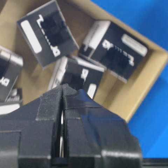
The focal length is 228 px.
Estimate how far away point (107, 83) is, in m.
0.33
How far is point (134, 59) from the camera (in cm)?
27.0
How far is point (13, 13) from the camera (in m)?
0.28
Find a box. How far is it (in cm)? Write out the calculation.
Location: (47, 33)
Edges: (35, 9), (59, 58)
Size in pixels = √((59 - 35)² + (58 - 9)²) = 55 px
Real size ≈ 5.8 cm
Depth = focal length × real size / size in pixels = 228 × 5.8 / 55 = 24.0 cm
